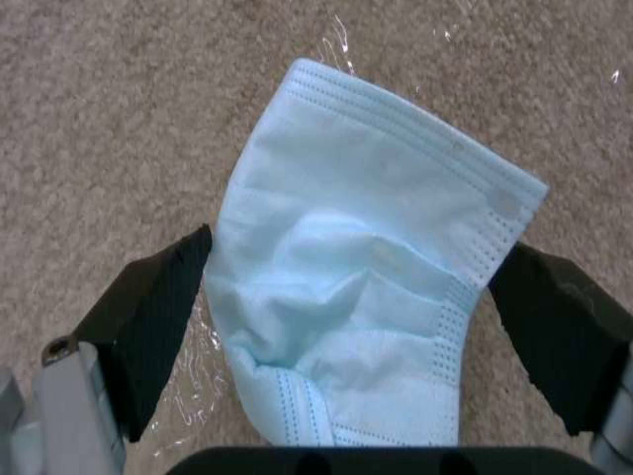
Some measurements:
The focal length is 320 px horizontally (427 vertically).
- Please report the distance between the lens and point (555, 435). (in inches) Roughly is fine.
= 6
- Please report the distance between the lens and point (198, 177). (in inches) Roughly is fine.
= 5
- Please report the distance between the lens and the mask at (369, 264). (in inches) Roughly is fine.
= 5
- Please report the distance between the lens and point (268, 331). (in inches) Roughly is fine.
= 5
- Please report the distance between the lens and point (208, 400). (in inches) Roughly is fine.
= 5
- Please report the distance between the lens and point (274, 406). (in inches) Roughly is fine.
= 5
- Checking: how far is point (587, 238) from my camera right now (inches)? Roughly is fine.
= 6
